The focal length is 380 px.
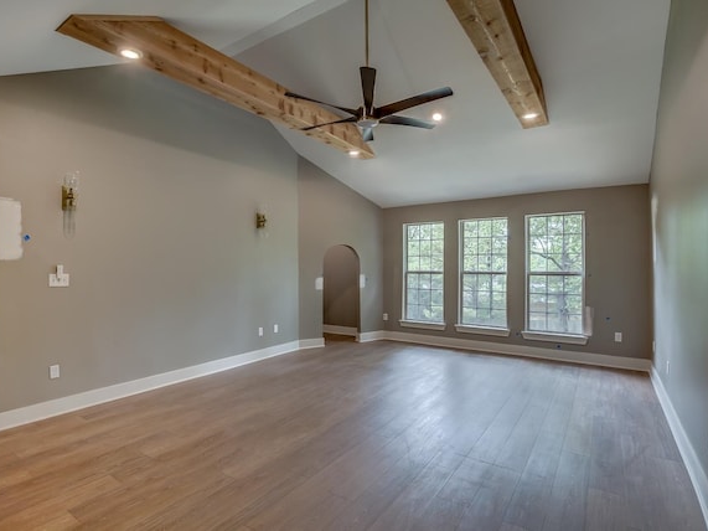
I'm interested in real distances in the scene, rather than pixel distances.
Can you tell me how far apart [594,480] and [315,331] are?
446 centimetres

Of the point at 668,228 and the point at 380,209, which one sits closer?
the point at 668,228

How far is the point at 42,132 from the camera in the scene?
3270mm

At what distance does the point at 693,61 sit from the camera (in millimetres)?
2270

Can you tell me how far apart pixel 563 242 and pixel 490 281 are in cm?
120

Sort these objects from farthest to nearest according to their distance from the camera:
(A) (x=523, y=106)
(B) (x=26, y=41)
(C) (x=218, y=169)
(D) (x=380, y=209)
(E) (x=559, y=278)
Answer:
(D) (x=380, y=209) → (E) (x=559, y=278) → (C) (x=218, y=169) → (A) (x=523, y=106) → (B) (x=26, y=41)

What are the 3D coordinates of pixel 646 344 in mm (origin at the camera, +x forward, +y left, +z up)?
(5084, -3832, -1032)

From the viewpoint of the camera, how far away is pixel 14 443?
2841 millimetres

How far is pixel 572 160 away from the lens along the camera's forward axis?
4878 millimetres

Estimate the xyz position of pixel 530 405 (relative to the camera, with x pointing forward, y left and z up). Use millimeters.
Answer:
(3793, -1734, -1376)

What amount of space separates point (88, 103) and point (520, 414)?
5.02 metres

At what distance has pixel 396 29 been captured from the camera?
3.35 m

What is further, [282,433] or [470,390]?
[470,390]

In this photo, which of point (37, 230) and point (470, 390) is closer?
point (37, 230)

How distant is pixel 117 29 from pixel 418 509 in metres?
3.55

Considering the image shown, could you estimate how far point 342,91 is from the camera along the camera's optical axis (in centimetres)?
422

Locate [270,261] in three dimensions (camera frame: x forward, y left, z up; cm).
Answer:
(558, 123, 6)

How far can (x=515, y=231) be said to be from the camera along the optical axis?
6.02 m

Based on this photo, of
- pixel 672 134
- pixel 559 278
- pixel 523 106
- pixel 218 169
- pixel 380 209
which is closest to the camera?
pixel 672 134

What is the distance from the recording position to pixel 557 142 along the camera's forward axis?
14.9 ft

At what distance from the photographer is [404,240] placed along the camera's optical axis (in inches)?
283

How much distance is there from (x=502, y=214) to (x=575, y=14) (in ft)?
11.3

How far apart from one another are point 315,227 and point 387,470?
4310 millimetres
